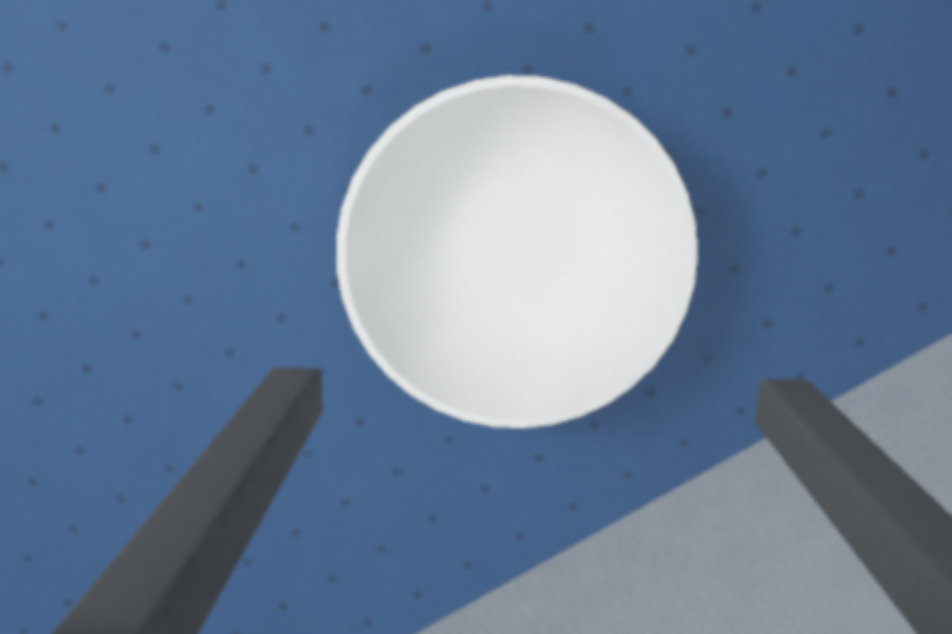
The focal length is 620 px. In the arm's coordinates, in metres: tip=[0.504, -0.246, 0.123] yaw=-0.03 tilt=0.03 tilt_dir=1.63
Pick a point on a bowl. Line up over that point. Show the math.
Bowl: pixel (517, 251)
Spot straight below the gripper: (520, 255)
Error right in the picture ≈ -0.001 m
Error up in the picture ≈ 0.001 m
Picture right, in the arm's axes = (cos(yaw), sin(yaw)) = (cos(-0.03), sin(-0.03)) = (1.000, -0.030)
Picture up, in the arm's axes = (-sin(yaw), cos(yaw)) = (0.030, 1.000)
Move = error right × picture right + error up × picture up = -0.001 × (1.000, -0.030) + 0.001 × (0.030, 1.000) = (-0.001, 0.001) m
Target = tip + move = (0.504, -0.246) + (-0.001, 0.001) = (0.503, -0.245) m
Length of the move = √((-0.001)² + 0.001²) = 0.001 m
Lined up to begin with (within 0.02 m)? 0.001 < 0.02, so yes
